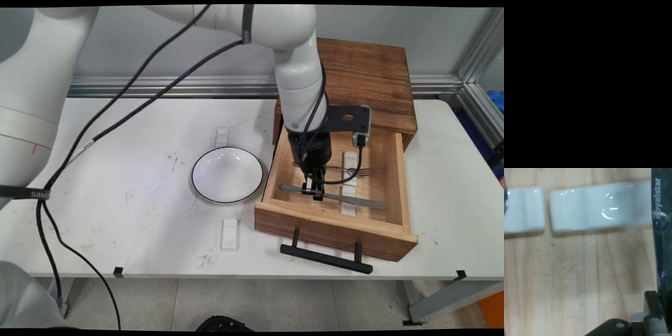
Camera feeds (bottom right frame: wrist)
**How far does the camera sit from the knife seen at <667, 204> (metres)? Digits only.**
0.160

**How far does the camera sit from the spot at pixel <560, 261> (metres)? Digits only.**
0.248

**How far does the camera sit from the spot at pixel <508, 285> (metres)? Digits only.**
0.248

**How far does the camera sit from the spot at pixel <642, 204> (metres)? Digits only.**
0.242

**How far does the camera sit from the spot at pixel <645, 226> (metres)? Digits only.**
0.248

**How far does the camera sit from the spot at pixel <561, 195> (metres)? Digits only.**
0.242

